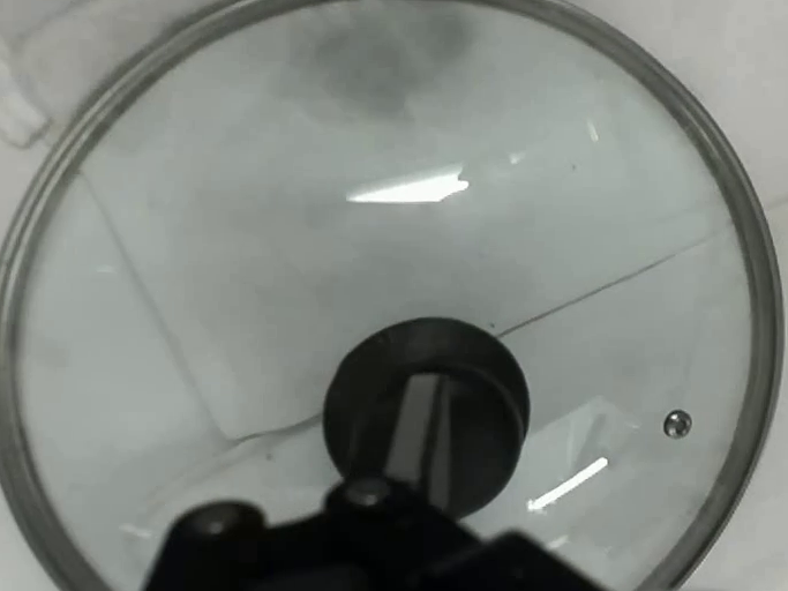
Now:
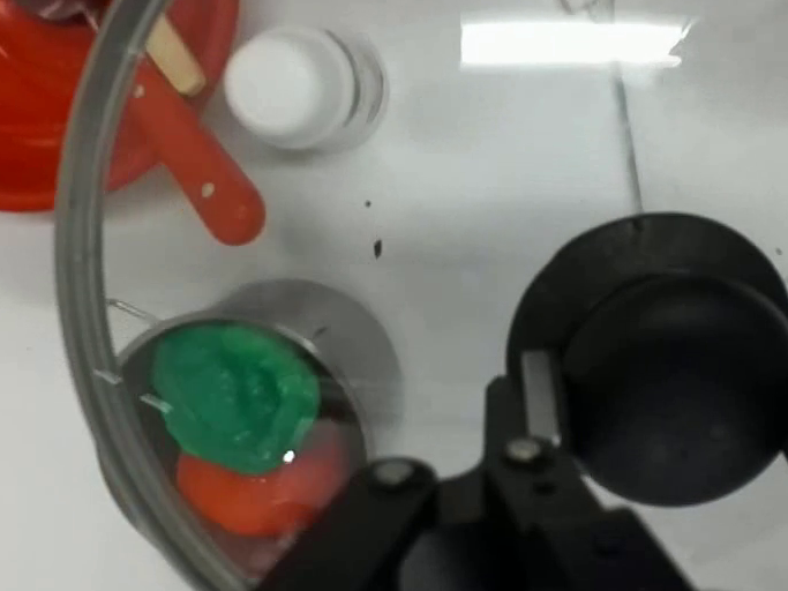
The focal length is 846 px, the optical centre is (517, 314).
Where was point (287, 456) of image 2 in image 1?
out of view
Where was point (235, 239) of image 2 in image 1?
out of view
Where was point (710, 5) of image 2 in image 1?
[190, 109]
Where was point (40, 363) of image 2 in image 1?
out of view
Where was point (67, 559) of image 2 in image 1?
out of view
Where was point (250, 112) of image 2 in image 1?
out of view
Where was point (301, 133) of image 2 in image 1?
out of view
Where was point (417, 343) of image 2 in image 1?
out of view
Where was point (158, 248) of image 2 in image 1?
out of view
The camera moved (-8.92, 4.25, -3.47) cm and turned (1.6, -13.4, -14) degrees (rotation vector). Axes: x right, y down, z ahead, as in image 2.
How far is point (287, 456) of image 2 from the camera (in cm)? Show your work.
In image 1: out of view, so can't triangulate
Estimated depth ≈ 29.5 cm
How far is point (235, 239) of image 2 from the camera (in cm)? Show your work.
In image 1: out of view, so can't triangulate
Estimated depth ≈ 25.0 cm
